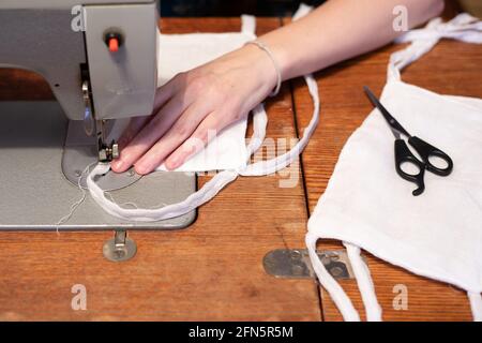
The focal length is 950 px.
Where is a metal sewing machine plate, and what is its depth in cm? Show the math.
Position in the image: (303, 264)
Edge pixels: (262, 263), (350, 265)
Size in pixels = √((350 − 262)² + (265 − 263)²) = 88 px
Physical size ≈ 9.8 cm
Depth = focal length × physical size ÷ size in pixels = 950 × 9.8 ÷ 88 = 105.8 cm
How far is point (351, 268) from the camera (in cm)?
105.1
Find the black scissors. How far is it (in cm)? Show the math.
Position in the image: (407, 153)
Edge pixels: (363, 87), (438, 175)
Size in pixels = √((438 − 363)² + (175 − 87)²) = 116 px
Physical size ≈ 14.1 cm
Depth = focal length × physical size ÷ size in pixels = 950 × 14.1 ÷ 116 = 115.5 cm
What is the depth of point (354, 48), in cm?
132.6
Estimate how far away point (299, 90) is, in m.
1.298
